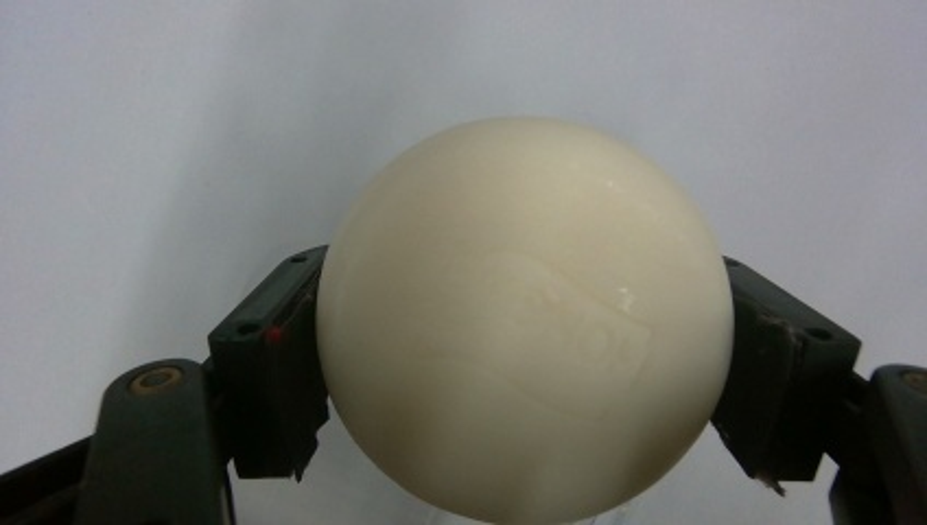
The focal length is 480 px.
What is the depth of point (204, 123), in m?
0.160
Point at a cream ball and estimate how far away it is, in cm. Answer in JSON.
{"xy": [525, 316], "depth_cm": 6.0}
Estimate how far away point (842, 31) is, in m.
0.147
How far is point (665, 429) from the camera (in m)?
0.064
